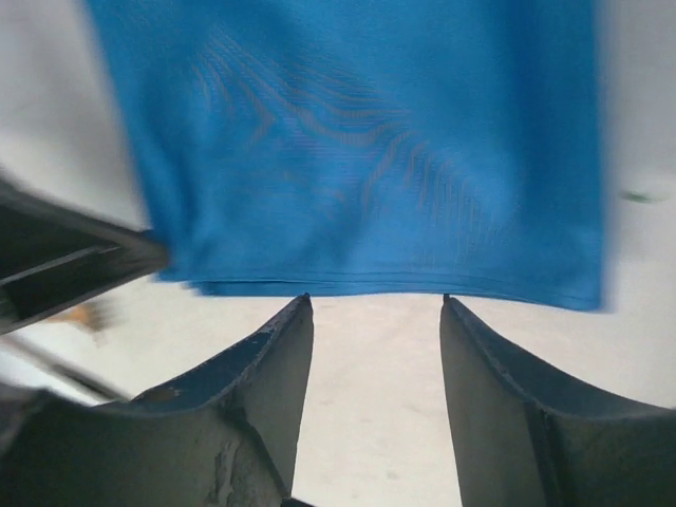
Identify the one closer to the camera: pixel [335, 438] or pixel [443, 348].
pixel [443, 348]

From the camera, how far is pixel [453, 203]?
19.5 centimetres

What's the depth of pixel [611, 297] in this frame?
18.6 centimetres

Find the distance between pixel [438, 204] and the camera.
19.9 centimetres

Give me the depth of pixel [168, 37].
23.7 centimetres

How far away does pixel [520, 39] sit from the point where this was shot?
16.0 centimetres

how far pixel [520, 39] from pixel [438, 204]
7.2 centimetres

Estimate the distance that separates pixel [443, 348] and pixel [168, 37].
20.7 centimetres

